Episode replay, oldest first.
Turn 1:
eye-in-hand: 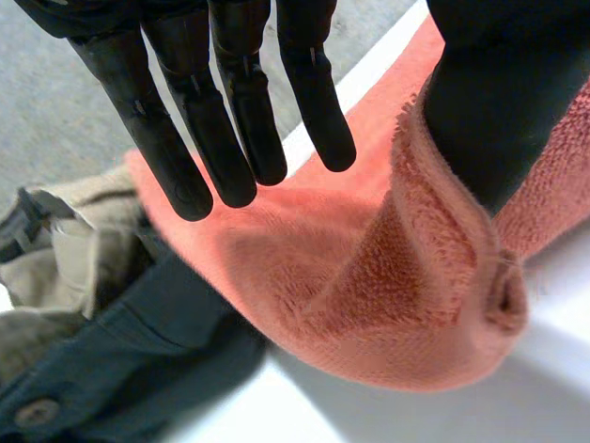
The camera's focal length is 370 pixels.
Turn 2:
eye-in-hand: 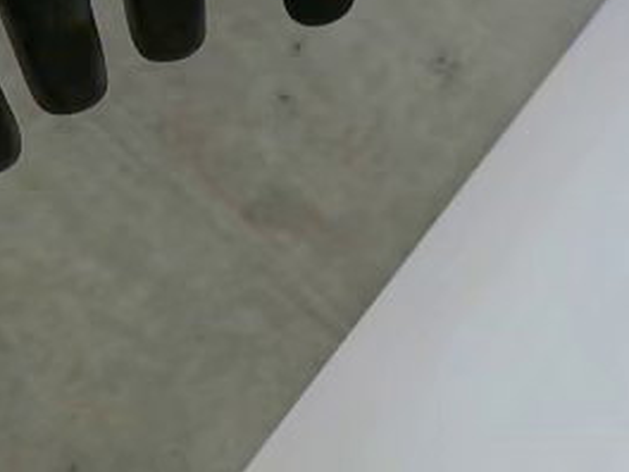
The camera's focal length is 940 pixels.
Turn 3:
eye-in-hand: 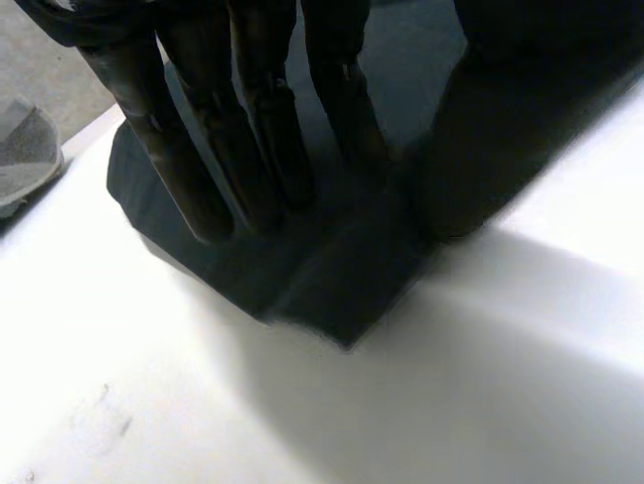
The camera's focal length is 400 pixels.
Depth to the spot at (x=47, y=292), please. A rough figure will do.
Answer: 226 mm.
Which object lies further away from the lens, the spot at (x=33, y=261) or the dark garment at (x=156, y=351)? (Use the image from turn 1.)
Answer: The spot at (x=33, y=261) is farther.
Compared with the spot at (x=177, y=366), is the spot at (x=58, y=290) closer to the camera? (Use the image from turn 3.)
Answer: Nope.
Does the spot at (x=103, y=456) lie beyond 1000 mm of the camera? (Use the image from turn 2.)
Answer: Nope.
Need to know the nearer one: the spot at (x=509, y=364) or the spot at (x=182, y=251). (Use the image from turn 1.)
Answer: The spot at (x=509, y=364) sits closer.
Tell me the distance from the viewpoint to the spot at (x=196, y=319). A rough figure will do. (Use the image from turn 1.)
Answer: About 200 mm from the camera.
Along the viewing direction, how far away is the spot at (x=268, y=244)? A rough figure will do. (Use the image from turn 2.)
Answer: Approximately 707 mm.
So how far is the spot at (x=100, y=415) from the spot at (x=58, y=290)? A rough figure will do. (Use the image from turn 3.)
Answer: About 112 mm.
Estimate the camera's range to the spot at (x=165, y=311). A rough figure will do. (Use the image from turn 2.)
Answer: Approximately 678 mm.
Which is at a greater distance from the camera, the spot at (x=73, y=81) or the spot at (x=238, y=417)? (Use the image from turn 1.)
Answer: It would be the spot at (x=73, y=81).
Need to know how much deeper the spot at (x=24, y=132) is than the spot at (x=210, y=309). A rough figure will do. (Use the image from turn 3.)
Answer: Around 269 mm, I think.
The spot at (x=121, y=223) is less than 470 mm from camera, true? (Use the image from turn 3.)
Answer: Yep.
